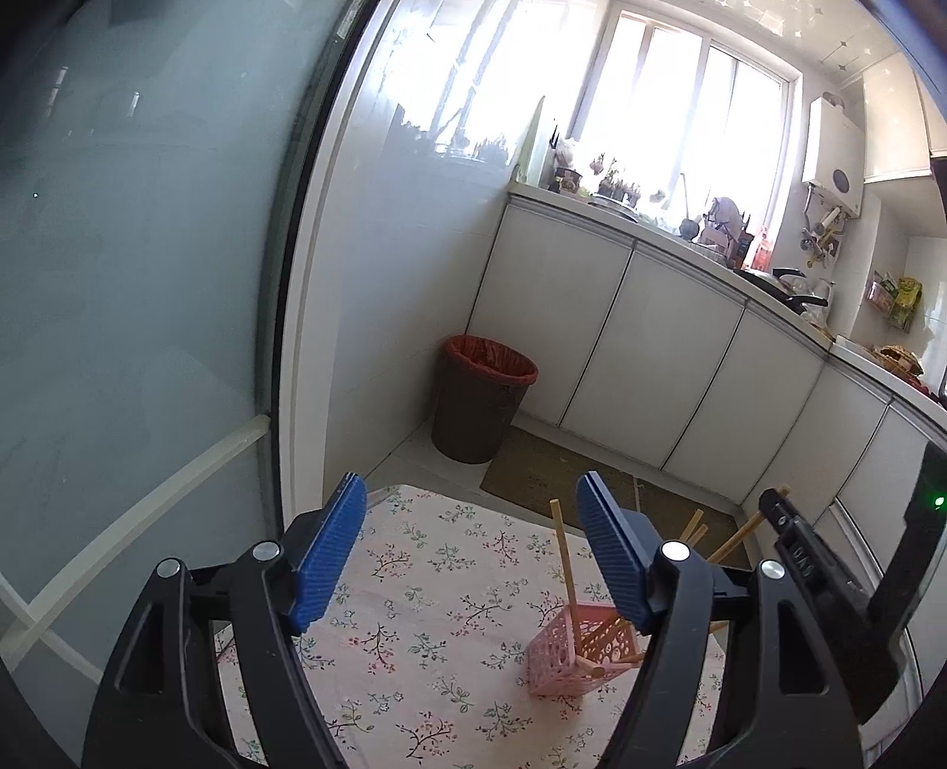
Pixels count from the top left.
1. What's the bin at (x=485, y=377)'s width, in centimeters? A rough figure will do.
21 cm
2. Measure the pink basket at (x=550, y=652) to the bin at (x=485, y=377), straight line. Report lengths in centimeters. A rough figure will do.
67 cm
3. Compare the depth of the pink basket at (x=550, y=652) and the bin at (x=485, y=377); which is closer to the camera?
the pink basket
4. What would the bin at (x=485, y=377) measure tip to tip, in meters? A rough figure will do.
0.37 m
